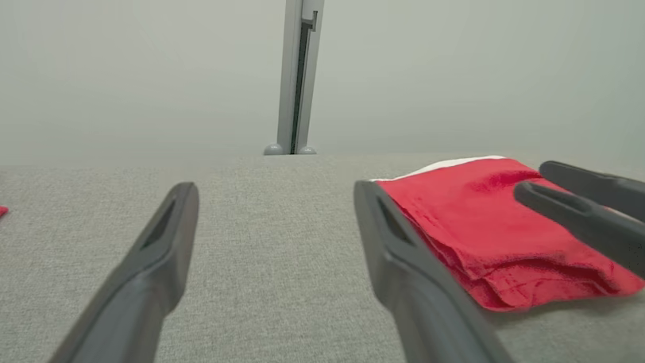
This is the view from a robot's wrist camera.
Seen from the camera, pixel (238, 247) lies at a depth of 299mm.
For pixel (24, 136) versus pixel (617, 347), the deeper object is pixel (24, 136).
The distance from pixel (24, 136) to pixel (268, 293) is 671mm.
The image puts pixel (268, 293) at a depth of 263mm.
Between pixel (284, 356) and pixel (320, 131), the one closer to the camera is pixel (284, 356).
